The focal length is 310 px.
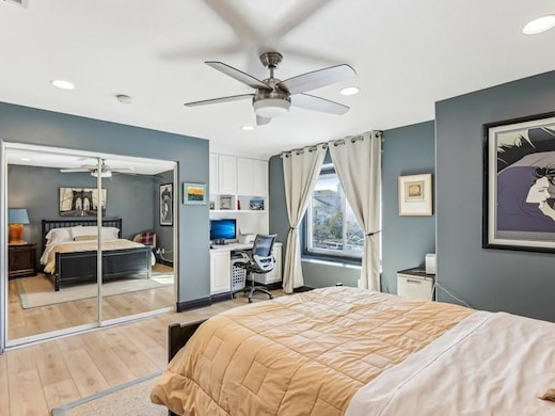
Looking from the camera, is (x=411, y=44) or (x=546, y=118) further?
(x=546, y=118)

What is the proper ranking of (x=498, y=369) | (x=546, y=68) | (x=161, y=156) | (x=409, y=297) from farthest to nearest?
(x=161, y=156) → (x=409, y=297) → (x=546, y=68) → (x=498, y=369)

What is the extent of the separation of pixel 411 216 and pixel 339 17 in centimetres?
281

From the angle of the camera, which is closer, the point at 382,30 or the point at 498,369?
the point at 498,369

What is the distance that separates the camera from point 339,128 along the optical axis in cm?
405

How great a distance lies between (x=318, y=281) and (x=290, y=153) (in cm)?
219

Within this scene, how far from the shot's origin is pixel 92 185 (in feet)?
11.8

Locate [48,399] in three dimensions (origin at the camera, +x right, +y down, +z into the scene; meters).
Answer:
(-1.69, 1.41, 2.21)

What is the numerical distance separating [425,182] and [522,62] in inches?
64.8

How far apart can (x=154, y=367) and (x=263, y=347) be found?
5.77ft

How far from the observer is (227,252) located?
490 cm

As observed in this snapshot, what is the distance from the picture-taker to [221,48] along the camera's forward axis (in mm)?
2056

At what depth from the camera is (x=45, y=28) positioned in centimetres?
180

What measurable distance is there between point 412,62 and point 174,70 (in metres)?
1.76

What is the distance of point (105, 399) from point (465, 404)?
2349 millimetres

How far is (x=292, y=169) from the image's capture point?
5.28 m

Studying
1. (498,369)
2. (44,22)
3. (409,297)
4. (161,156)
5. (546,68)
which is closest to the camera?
(498,369)

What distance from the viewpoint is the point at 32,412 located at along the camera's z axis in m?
2.06

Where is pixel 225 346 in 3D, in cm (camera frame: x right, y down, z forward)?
(-27, 72, 159)

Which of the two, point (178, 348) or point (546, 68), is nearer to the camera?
point (178, 348)

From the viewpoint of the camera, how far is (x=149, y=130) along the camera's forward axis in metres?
4.00

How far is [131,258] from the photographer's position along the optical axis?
397 cm

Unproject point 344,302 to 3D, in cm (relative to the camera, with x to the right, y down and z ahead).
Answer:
(48, 69, 227)
